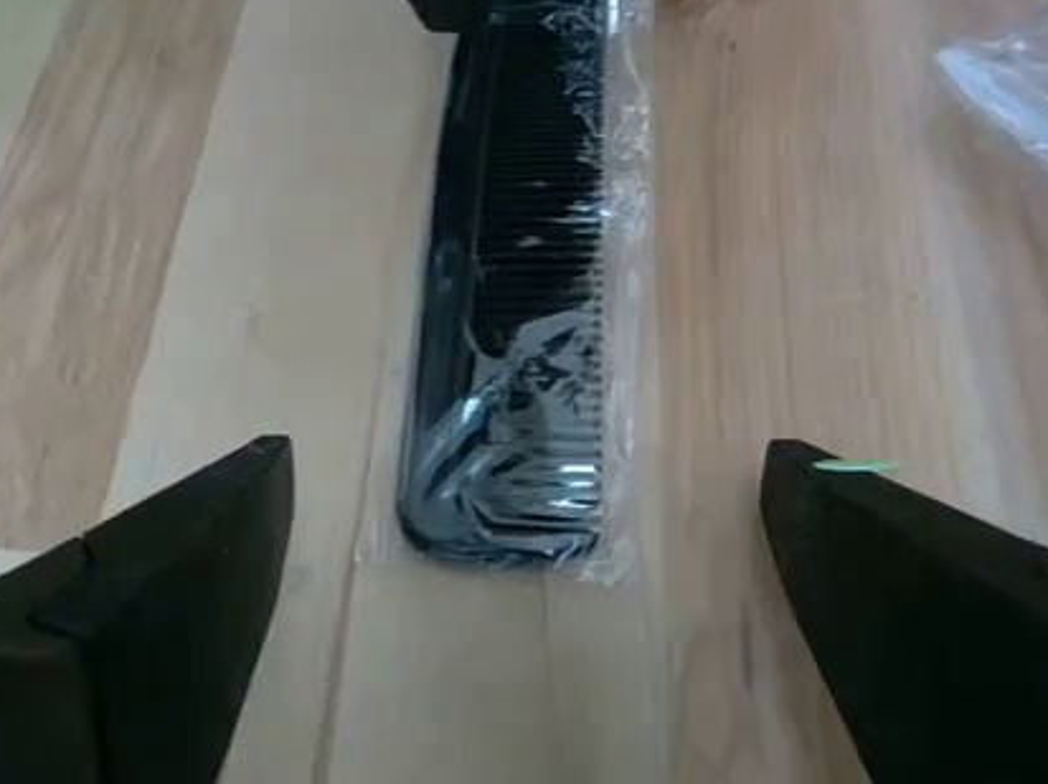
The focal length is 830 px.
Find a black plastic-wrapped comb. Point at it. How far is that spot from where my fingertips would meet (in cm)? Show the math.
Where the fingertips would meet: at (531, 472), depth: about 10.9 cm
Black plastic-wrapped comb: at (506, 430), depth: about 12.5 cm
Forward = object depth - fingertip depth = 12.5 - 10.9 = 1.6 cm
Right of the fingertips: about -0.2 cm
Down from the fingertips: about -0.4 cm
Total distance = sqrt(forward^2 + right^2 + down^2) = sqrt(1.6^2 + (-0.2)^2 + (-0.4)^2) = 1.7 cm
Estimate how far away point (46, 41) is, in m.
0.190
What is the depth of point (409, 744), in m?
0.108
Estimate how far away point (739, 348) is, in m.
0.124
